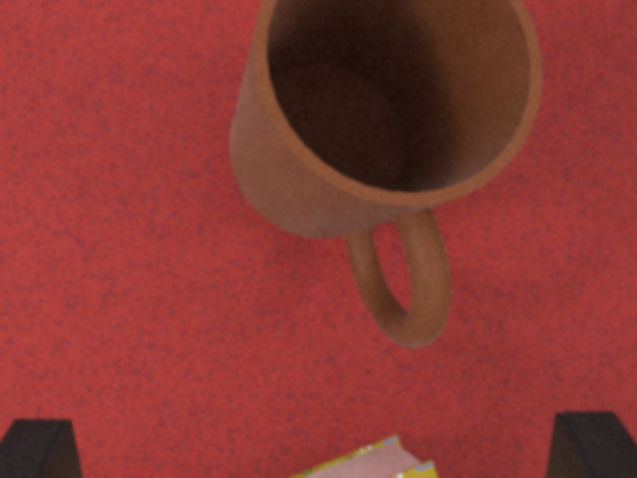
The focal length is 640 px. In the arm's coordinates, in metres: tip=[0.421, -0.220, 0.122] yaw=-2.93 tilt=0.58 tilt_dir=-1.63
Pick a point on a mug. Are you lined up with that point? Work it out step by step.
Mug: pixel (384, 99)
Spot straight below the gripper: (257, 379)
Offset right in the picture ≈ 0.049 m
Offset up in the picture ≈ 0.104 m
Picture right, in the arm's axes = (cos(yaw), sin(yaw)) = (cos(-2.93), sin(-2.93)) = (-0.978, -0.210)
Picture up, in the arm's axes = (-sin(yaw), cos(yaw)) = (0.210, -0.978)
Move = offset right × picture right + offset up × picture up = 0.049 × (-0.978, -0.210) + 0.104 × (0.210, -0.978) = (-0.026, -0.112) m
Goal = tip + move = (0.421, -0.220) + (-0.026, -0.112) = (0.395, -0.332) m
Length of the move = √((-0.026)² + (-0.112)²) = 0.115 m
Lined up (within 0.02 m)? 0.115 ≥ 0.02, so no
